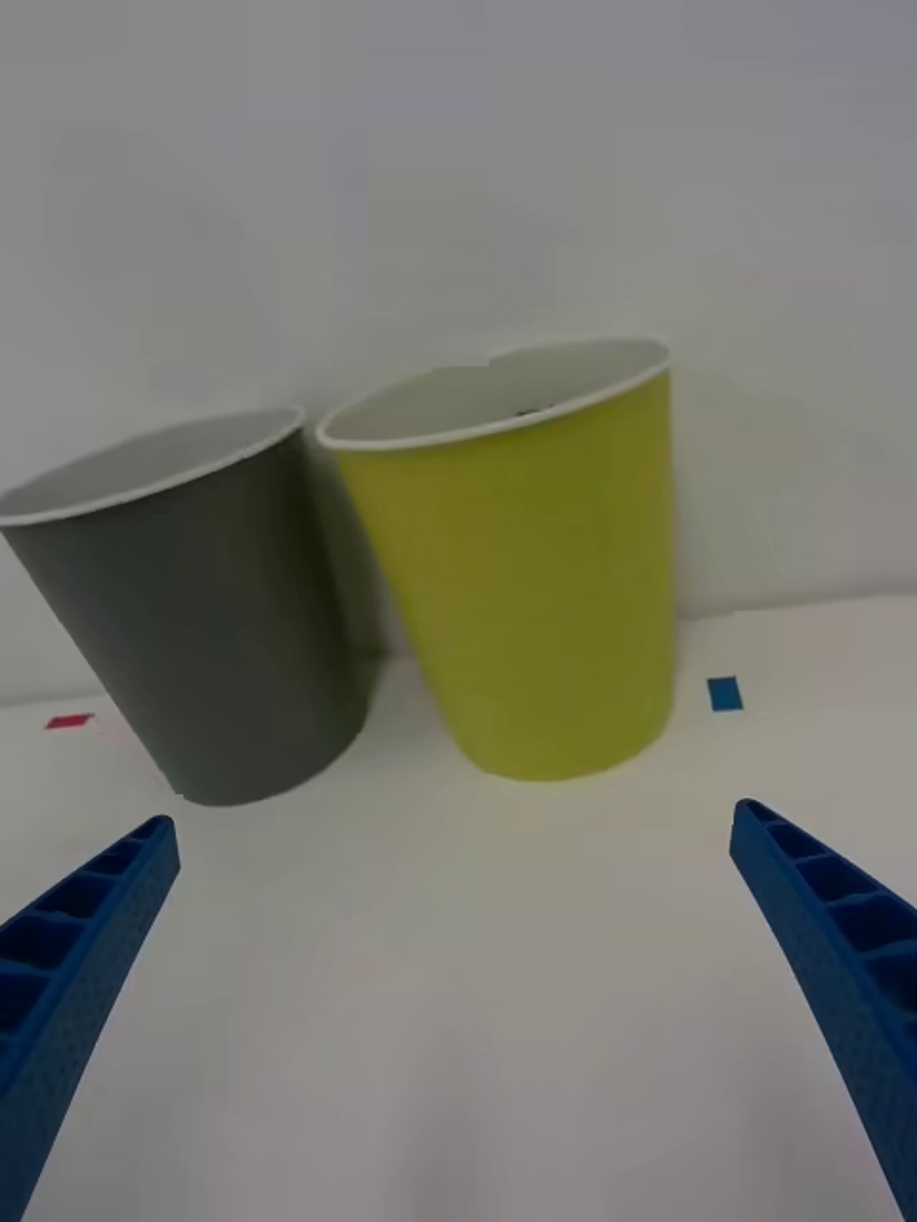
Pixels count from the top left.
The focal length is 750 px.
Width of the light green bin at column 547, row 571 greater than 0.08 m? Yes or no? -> yes
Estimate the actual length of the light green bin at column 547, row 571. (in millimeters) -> 279
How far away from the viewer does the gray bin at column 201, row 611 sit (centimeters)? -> 43.1
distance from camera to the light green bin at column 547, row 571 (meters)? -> 0.383
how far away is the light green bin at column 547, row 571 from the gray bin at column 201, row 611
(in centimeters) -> 20.0
